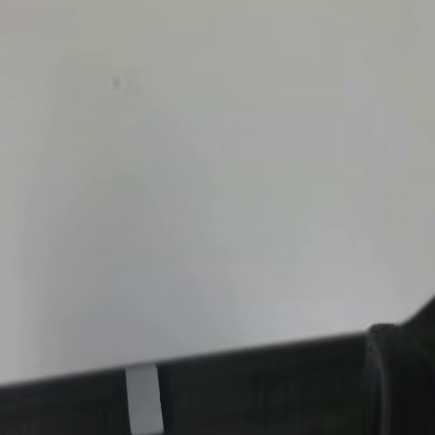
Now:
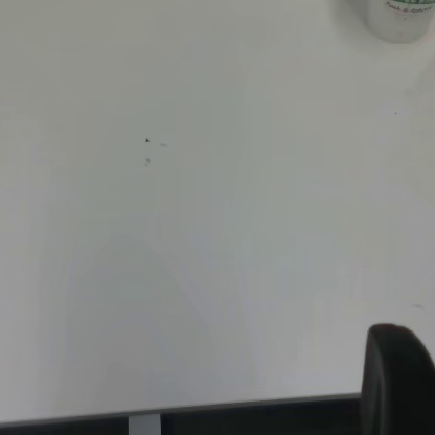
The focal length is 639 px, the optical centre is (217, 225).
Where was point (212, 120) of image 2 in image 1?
[183, 57]
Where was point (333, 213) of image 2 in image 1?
[314, 149]
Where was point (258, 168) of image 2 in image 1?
[235, 106]
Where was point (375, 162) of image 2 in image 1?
[356, 91]
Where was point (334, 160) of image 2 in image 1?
[312, 92]
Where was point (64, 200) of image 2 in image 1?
[35, 154]
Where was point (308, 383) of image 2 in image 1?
[299, 324]
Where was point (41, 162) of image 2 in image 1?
[7, 115]
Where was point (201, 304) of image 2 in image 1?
[186, 253]
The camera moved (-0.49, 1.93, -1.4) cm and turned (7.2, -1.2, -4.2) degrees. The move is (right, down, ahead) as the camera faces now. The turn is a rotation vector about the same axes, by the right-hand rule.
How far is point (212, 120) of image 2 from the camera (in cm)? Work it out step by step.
Match in image 1: (183, 57)
Lens distortion: small
Corrected for the turn = (183, 57) rotated by (-7.2, 1.2, 4.2) degrees = (206, 139)
Parallax in y = 139 - 120 = 19 px
Pixels from centre = 139 - 225 = -86 px
Depth = (focal length * move down - pixels from centre * move ahead) / parallax = (639 * 1.93 - (-86) * (-1.4)) / 19 = (1233.27 - 120.4) / 19 = 1112.87 / 19 = 58.6 cm
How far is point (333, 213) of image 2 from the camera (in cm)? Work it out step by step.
Match in image 1: (314, 149)
Lens distortion: small
Corrected for the turn = (314, 149) rotated by (-7.2, 1.2, 4.2) degrees = (329, 237)
Parallax in y = 237 - 213 = 24 px
Pixels from centre = 237 - 225 = 12 px
Depth = (focal length * move down - pixels from centre * move ahead) / parallax = (639 * 1.93 - 12 * (-1.4)) / 24 = (1233.27 - (-16.8)) / 24 = 1250.07 / 24 = 52.1 cm
